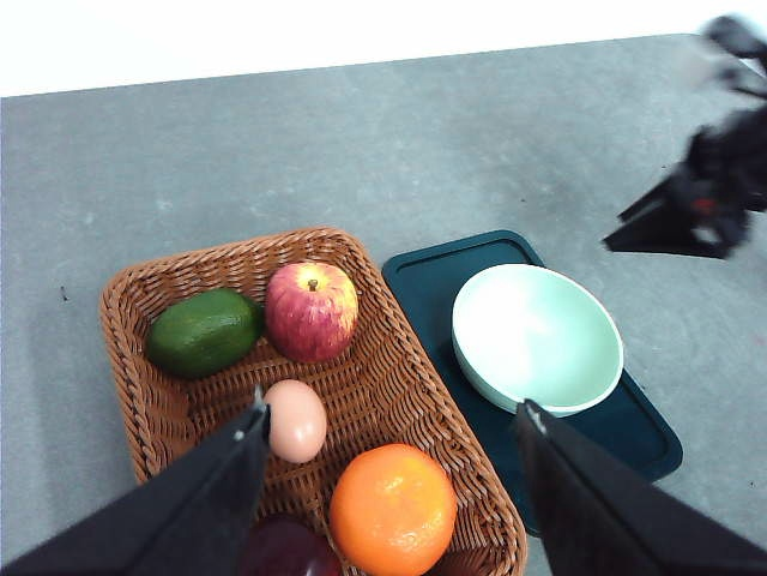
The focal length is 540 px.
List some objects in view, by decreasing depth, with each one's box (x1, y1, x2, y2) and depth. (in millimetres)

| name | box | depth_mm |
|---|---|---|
| dark green tray | [382, 230, 682, 535] | 523 |
| light green bowl | [452, 264, 623, 416] | 496 |
| brown wicker basket | [101, 228, 526, 576] | 419 |
| red apple | [265, 262, 358, 362] | 385 |
| green avocado | [145, 288, 264, 379] | 380 |
| brown egg | [264, 379, 327, 463] | 363 |
| orange fruit | [330, 444, 457, 576] | 320 |
| dark purple fruit | [238, 514, 342, 576] | 298 |

